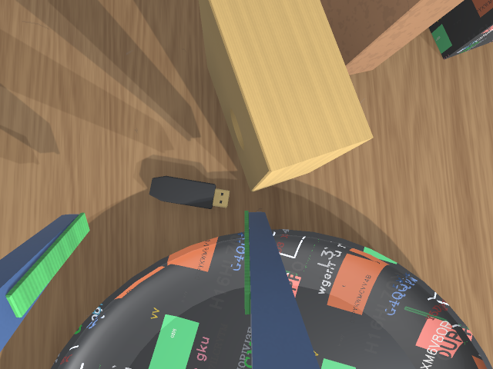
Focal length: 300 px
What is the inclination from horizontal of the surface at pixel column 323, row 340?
0°
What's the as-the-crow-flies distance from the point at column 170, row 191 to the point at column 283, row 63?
7.8 cm
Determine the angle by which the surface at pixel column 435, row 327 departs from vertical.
62°
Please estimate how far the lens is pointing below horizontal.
83°
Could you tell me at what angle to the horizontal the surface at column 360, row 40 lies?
71°
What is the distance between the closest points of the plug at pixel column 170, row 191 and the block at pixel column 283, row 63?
1.0 cm
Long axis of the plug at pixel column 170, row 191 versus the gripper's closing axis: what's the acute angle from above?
10°
